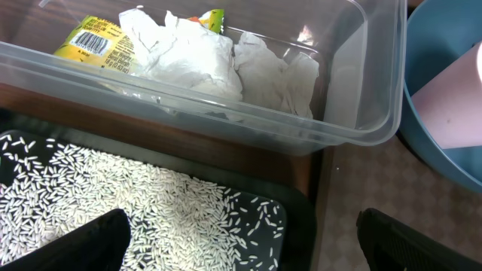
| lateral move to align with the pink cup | right: 149 mm |
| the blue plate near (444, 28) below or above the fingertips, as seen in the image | above |
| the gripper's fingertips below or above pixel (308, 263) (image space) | above |
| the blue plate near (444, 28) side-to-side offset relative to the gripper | right: 211 mm |
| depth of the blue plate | 252 mm |
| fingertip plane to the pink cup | 99 mm |
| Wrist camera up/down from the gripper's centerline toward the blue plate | up |
